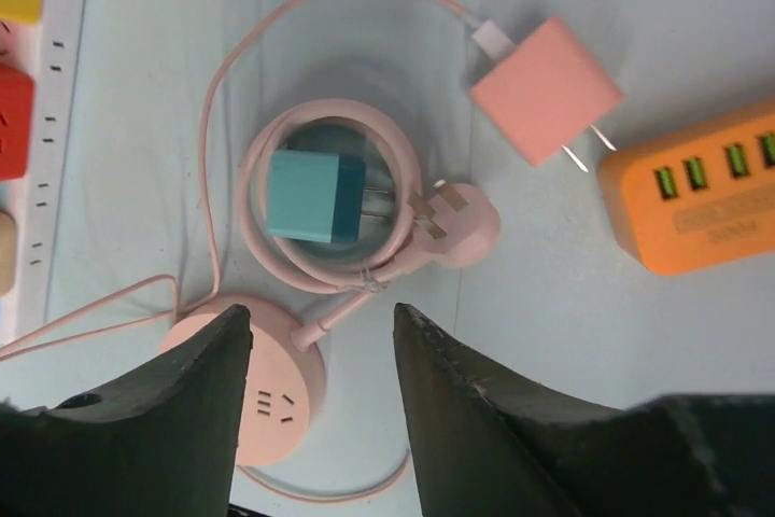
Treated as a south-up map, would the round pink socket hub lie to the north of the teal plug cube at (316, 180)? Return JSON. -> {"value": "yes"}
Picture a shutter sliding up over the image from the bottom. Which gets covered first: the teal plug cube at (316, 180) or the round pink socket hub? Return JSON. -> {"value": "the round pink socket hub"}
